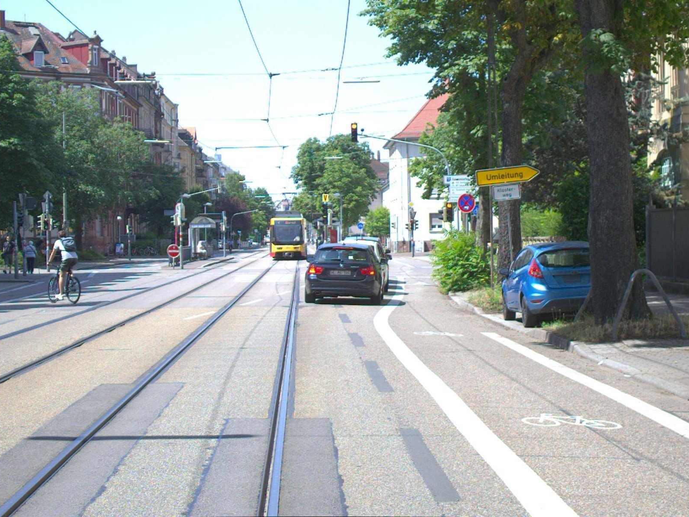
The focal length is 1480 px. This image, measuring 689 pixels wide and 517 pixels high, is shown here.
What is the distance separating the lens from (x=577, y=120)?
42.1m

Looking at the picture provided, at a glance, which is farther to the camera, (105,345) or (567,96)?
(567,96)

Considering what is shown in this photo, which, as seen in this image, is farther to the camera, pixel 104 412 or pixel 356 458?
pixel 104 412

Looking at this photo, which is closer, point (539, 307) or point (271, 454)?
point (271, 454)

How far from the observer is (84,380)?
15789 millimetres

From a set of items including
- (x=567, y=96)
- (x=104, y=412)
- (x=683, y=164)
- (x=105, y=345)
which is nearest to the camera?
(x=104, y=412)

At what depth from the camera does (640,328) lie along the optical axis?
68.7ft

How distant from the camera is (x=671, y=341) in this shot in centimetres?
2033

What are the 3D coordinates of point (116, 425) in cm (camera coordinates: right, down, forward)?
(-188, 136, 1213)

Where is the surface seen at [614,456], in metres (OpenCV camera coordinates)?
(1.92, 1.40, 10.54)

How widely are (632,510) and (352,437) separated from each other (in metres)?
3.30

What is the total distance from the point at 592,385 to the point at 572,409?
257 centimetres

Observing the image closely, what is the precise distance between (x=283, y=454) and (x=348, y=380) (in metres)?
5.17

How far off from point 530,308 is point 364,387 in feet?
40.5

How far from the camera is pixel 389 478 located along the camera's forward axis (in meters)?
9.23

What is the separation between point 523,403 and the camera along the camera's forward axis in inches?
541

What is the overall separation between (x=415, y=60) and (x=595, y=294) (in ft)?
63.4

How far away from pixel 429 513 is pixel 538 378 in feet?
27.6

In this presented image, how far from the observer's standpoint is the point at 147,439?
11.1 meters

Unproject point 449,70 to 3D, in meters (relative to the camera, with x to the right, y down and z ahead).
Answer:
(3.22, -5.70, 45.16)

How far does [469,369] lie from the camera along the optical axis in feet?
57.2

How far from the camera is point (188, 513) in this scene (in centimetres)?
818

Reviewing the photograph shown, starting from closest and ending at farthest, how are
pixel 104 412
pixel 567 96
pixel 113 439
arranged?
pixel 113 439 → pixel 104 412 → pixel 567 96
